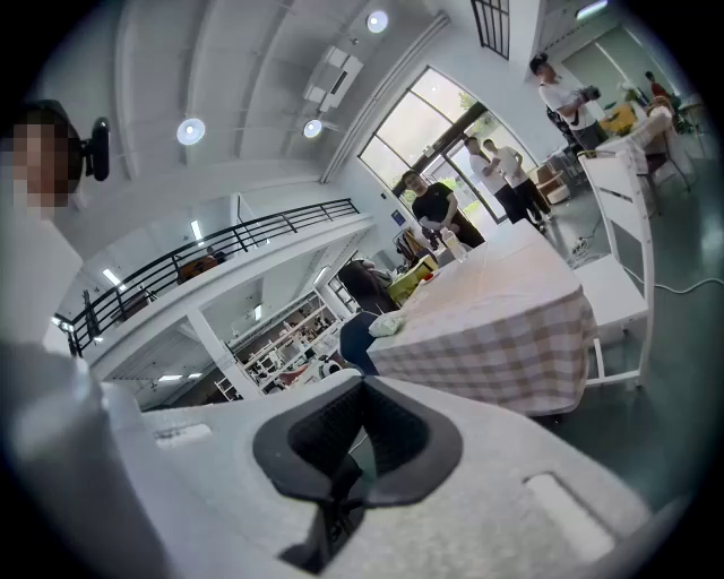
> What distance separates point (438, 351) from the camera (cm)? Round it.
43 centimetres.
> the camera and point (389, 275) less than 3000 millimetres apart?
Yes.
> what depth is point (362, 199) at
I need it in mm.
4954 millimetres.
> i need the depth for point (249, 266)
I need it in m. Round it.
2.78 metres.
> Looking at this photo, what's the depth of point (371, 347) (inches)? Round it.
27 inches.
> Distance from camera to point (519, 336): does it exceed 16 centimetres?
Yes.
